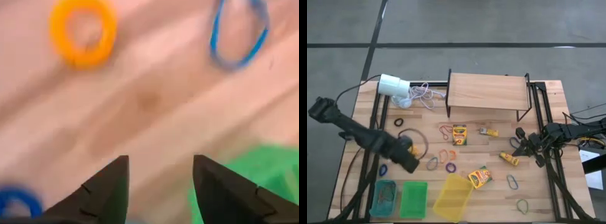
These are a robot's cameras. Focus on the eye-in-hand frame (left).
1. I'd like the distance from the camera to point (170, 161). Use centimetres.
roughly 23.1 cm
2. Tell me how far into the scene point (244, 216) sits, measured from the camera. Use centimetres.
roughly 6.6 cm
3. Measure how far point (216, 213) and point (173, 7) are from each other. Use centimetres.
roughly 16.5 cm
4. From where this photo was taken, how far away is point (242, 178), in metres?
roughly 0.082 m
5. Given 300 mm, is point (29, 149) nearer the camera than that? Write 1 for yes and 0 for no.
1
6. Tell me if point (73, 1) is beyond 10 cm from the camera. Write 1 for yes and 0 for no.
1
